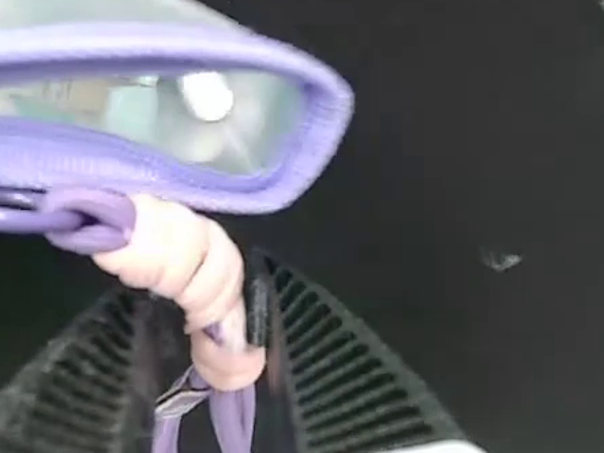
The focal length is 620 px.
The z-distance from the camera to pixel (554, 111) is 390 mm.
Going straight from pixel (366, 40) to pixel (426, 195) covers 94 mm.
In this image, the depth of pixel (426, 195) is roughly 357 mm.
From the look of it, pixel (400, 191) is 351 mm from the camera.
Pixel (491, 118) is at a depth of 373 mm.
From the look of it, pixel (8, 430) is 85 mm from the camera.
